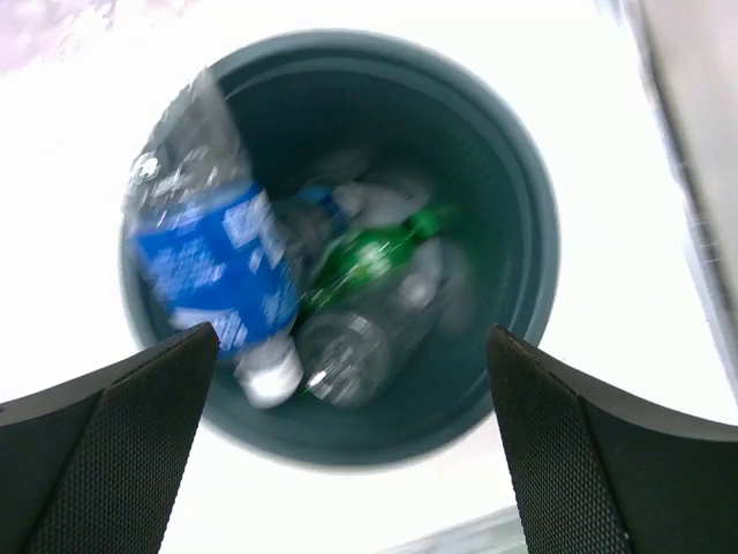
Prompt: Depth to the bin at pixel <542, 231>, please. (Unit: millimetres)
Response: It's 231mm away.

Prompt: Give the depth of the green bottle at pixel <369, 260> relative to the camera. (Unit: millimetres)
Response: Close to 425mm.

Prompt: Of the point at <6, 441> and the point at <700, 275>, which is a longer way from the camera?
Response: That would be the point at <700, 275>.

